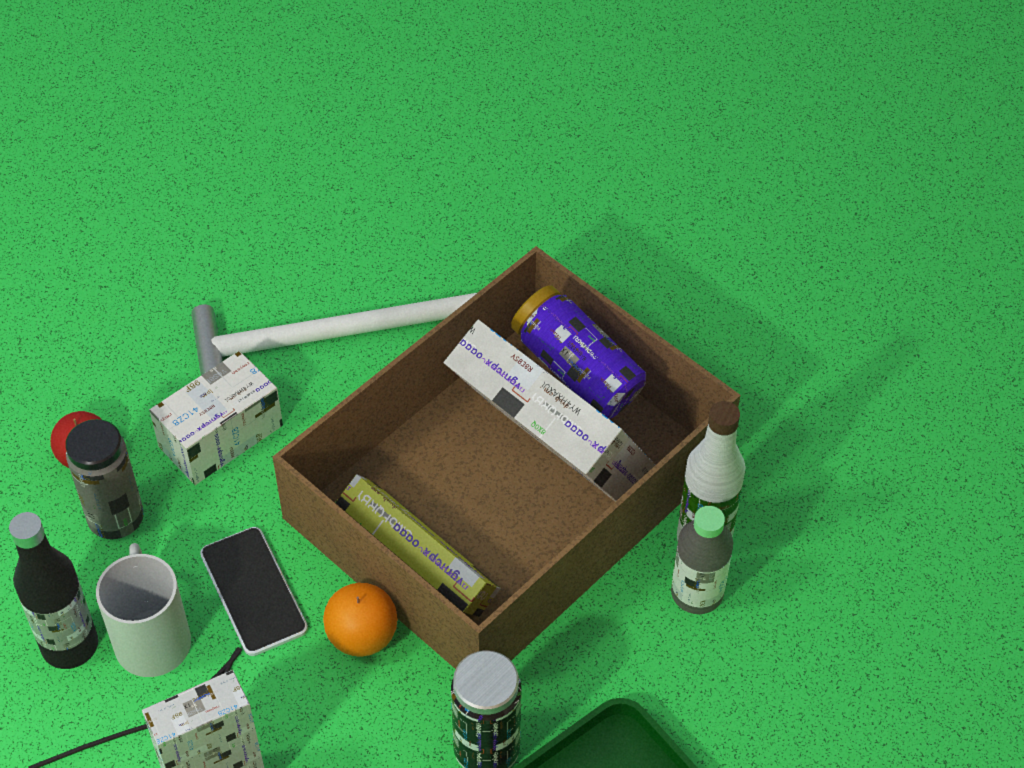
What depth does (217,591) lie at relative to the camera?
2.018 metres

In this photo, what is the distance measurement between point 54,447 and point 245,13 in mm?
749

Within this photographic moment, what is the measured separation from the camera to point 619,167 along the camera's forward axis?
2390mm

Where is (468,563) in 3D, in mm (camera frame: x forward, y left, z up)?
(2005, 46, -189)

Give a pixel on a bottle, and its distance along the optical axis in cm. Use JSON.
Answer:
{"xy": [702, 562], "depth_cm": 193.0}

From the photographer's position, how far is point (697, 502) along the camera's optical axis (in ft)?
6.461

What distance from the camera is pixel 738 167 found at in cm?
239.1

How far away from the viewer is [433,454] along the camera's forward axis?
2127mm

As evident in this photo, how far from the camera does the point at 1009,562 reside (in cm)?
205.2

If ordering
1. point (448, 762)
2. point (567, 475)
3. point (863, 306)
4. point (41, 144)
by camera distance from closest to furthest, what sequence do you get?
point (448, 762), point (567, 475), point (863, 306), point (41, 144)

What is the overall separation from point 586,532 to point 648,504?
112 millimetres

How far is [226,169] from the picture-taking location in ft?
7.820

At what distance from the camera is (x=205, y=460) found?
2086 mm

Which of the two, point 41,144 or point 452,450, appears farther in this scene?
point 41,144

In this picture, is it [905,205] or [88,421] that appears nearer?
[88,421]

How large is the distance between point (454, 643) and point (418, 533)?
13.5 centimetres

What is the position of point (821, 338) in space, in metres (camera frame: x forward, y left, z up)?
(2.231, -0.362, 0.053)

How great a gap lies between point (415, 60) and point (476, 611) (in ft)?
2.761
